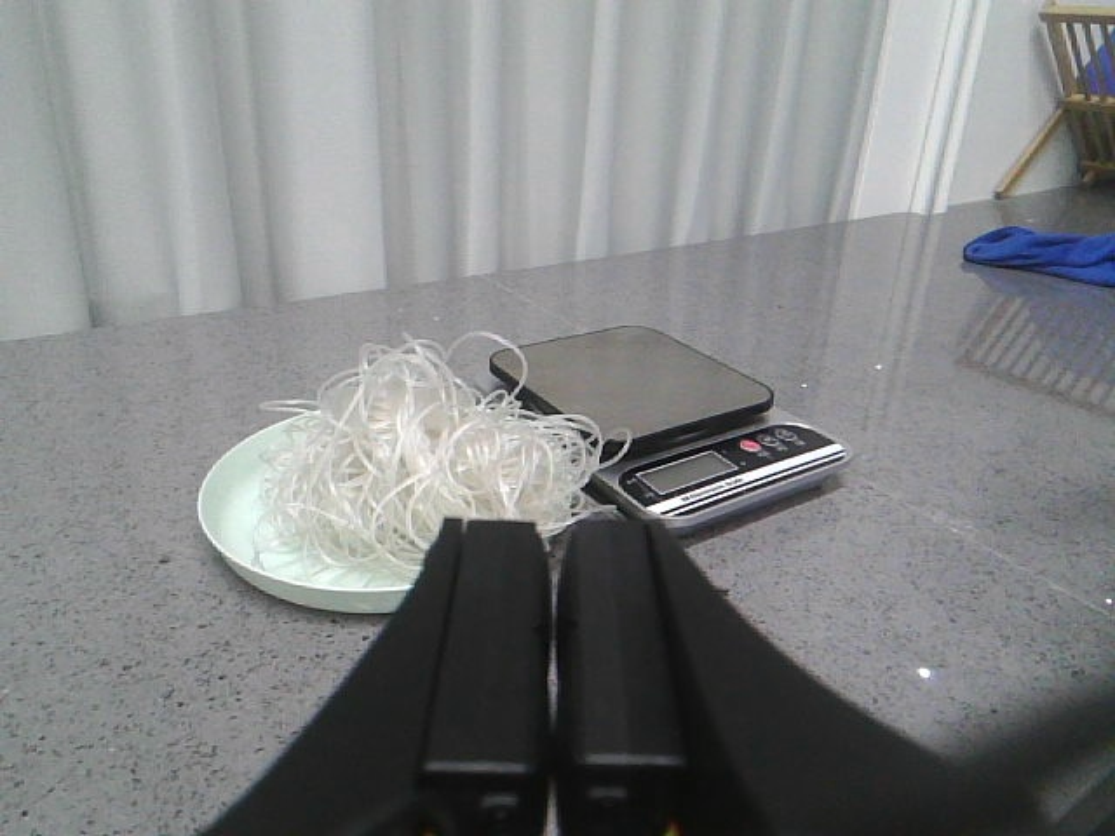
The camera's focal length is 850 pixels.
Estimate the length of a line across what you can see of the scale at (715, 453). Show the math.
Real size ≈ 17.8 cm
Opposite edges: (526, 364), (787, 494)
Size in the image = √((787 − 526)² + (494 − 364)²) = 292 px
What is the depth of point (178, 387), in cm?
58.0
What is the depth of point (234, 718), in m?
0.315
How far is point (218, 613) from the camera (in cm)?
36.8
